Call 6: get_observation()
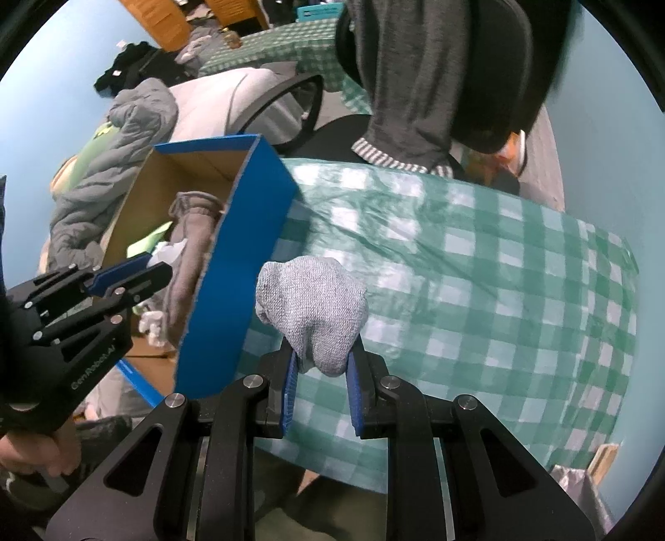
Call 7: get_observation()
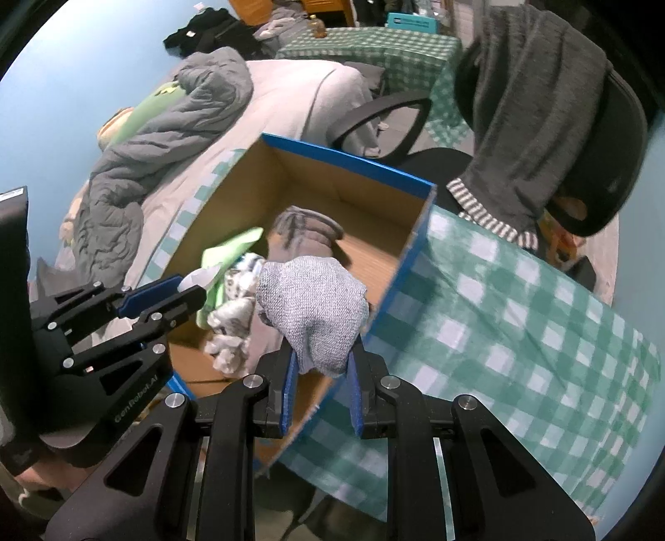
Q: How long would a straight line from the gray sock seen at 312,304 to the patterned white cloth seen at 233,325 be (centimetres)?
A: My estimate is 20.5 centimeters.
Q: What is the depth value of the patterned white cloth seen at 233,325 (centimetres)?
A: About 27.9 centimeters.
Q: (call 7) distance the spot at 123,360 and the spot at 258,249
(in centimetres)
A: Somewhere around 28.1 centimeters.
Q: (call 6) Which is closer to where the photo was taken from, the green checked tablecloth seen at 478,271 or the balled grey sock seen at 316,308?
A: That would be the balled grey sock.
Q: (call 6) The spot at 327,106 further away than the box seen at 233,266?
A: Yes
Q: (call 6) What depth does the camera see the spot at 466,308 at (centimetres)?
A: It's about 24.3 centimeters away.
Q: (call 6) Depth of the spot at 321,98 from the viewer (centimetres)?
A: Its depth is about 59.4 centimeters.
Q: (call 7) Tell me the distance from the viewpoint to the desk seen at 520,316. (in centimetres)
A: Estimated at 23.5 centimeters.
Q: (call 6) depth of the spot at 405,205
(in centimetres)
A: Maybe 28.8 centimeters.
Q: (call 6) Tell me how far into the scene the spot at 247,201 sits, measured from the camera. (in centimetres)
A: The spot at 247,201 sits about 24.1 centimeters away.
